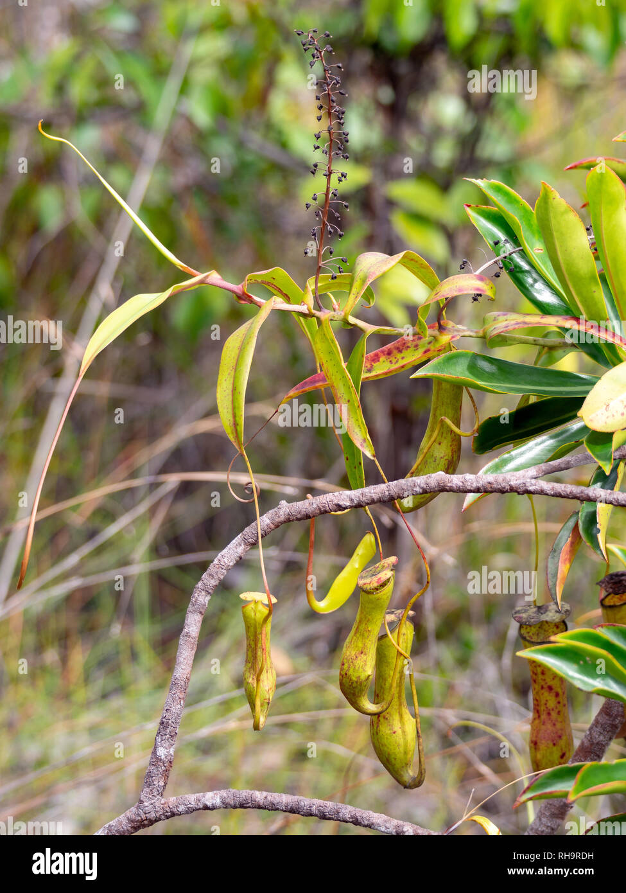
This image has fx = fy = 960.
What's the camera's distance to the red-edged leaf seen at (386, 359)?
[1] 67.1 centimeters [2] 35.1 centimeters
[1]
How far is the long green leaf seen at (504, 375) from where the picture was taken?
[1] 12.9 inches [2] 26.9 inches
[2]
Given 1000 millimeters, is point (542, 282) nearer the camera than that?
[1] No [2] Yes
[2]
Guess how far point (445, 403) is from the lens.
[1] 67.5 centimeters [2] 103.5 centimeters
[1]
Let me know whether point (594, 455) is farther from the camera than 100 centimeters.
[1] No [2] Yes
[1]
